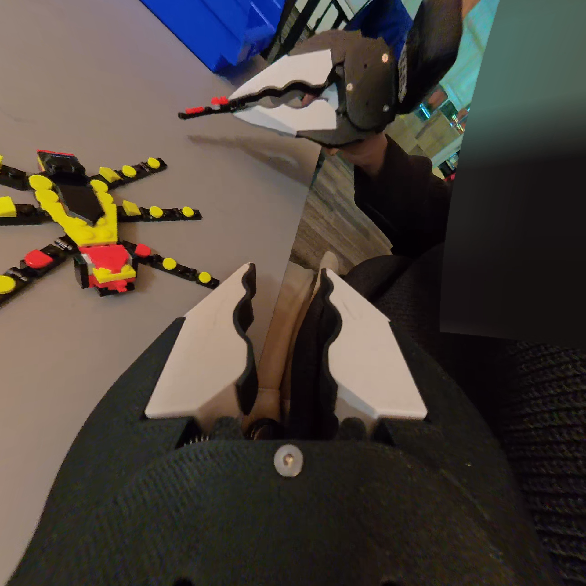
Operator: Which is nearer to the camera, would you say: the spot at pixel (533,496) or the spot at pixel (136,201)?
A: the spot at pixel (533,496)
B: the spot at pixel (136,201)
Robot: A
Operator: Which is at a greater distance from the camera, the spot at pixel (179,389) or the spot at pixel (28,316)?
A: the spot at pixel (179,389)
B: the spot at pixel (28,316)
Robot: B
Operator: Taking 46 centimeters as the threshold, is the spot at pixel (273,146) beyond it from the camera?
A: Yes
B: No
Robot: B
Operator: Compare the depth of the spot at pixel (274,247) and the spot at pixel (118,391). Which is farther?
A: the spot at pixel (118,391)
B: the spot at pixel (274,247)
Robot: B
